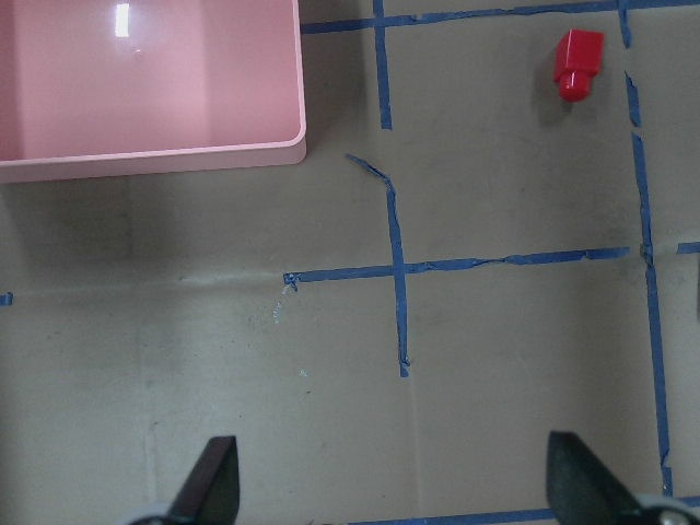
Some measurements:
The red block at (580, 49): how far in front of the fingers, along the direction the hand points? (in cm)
32.0 cm ahead.

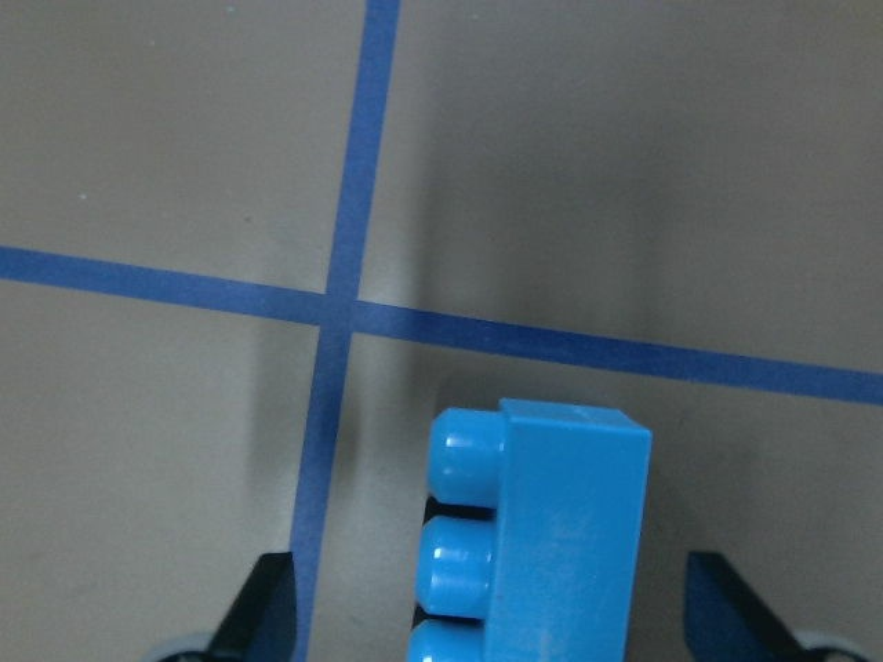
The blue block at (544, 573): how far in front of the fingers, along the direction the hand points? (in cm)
1.0 cm ahead.

